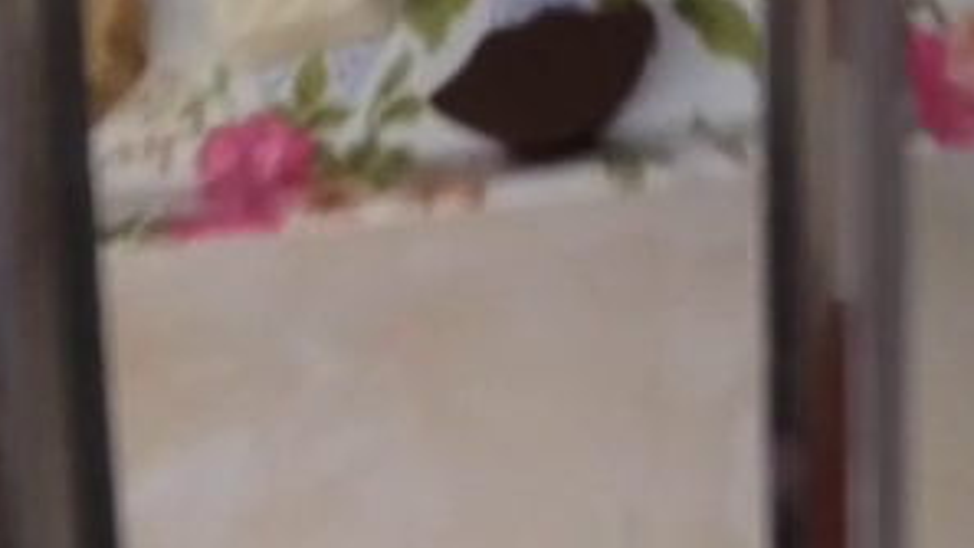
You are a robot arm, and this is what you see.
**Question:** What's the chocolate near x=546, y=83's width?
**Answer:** 2.6 centimetres

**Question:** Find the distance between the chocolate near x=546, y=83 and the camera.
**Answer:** 23.5 centimetres

